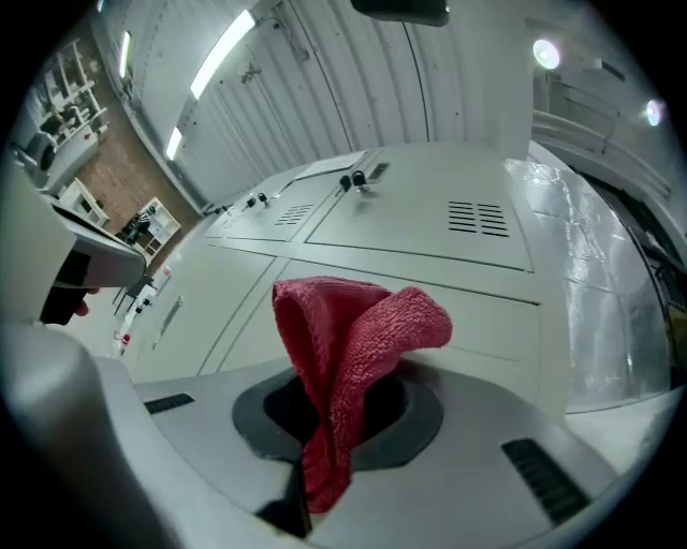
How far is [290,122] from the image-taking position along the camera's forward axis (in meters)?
1.314

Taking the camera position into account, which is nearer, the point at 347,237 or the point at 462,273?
the point at 462,273

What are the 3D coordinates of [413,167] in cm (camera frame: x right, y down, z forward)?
(13.9, -20.1, 27.1)

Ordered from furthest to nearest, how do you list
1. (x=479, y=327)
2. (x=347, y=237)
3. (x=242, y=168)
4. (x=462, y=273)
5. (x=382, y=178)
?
(x=242, y=168)
(x=382, y=178)
(x=347, y=237)
(x=462, y=273)
(x=479, y=327)

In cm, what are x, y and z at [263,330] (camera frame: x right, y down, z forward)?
(-7.9, 6.0, 14.8)

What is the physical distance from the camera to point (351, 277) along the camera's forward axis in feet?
0.510

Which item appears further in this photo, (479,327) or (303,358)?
(479,327)

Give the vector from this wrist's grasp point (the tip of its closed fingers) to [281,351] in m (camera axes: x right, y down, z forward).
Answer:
(-0.046, 0.017, 0.022)

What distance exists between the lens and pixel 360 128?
3.836 ft

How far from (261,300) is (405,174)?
309 millimetres

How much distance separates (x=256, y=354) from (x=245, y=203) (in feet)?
1.974

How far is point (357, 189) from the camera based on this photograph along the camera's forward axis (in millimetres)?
275

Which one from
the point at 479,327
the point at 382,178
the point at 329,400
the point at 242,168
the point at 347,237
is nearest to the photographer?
the point at 329,400

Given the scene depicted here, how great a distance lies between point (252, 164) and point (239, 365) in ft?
9.128

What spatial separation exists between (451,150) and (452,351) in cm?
43.1

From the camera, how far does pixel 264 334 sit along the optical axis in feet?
0.476

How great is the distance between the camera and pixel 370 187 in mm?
266

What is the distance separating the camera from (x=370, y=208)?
0.222 metres

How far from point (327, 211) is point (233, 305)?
0.647 ft

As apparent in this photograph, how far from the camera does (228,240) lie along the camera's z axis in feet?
1.130

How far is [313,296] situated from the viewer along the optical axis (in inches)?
2.62

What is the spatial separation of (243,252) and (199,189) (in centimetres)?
502.7

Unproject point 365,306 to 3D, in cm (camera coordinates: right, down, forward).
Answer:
(1.2, 1.9, 8.6)

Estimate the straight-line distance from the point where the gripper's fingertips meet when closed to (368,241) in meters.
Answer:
0.118

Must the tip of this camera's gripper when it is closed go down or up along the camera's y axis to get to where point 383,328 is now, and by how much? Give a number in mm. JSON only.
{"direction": "up", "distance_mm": 29}

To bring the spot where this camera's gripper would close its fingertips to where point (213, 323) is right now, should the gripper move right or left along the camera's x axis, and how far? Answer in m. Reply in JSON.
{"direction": "left", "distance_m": 0.167}

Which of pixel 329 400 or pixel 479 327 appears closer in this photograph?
pixel 329 400
